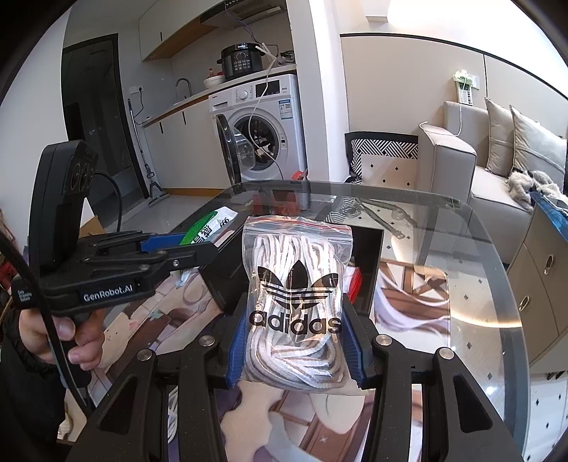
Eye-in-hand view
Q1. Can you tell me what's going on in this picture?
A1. A black gripper holds up a clear bag over a glass-topped table in a home, with a washing machine and a sofa in the background and a person's hand at the left.

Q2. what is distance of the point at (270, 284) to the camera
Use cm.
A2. Somewhere near 11.4 cm.

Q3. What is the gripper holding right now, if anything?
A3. It is holding a clear plastic bag with a bundle of white cord inside.

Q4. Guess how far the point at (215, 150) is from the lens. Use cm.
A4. The camera is 145.7 cm from the point at (215, 150).

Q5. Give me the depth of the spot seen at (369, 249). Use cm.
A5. It's about 25.1 cm away.

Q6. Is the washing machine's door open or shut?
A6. The washing machine's door is open.

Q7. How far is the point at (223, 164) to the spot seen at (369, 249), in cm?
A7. Estimated: 154.3 cm.

